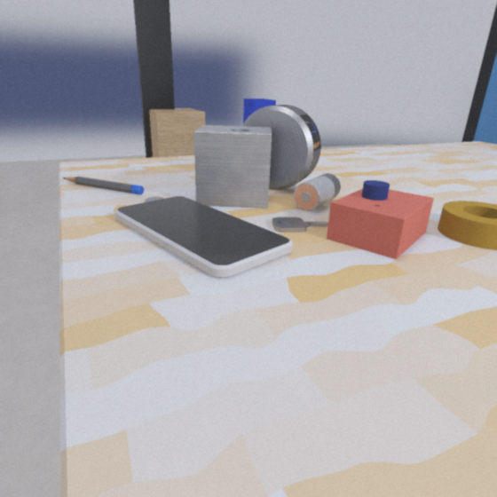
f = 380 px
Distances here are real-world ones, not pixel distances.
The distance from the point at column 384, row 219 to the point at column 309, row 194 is 96 millimetres.
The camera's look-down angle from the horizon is 24 deg.
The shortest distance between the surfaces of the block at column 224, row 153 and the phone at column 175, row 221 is 5 millimetres.
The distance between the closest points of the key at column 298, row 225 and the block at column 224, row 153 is 35 millimetres.
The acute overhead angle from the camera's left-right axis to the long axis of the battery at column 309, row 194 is 56 deg.
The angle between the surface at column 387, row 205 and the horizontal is 0 deg.
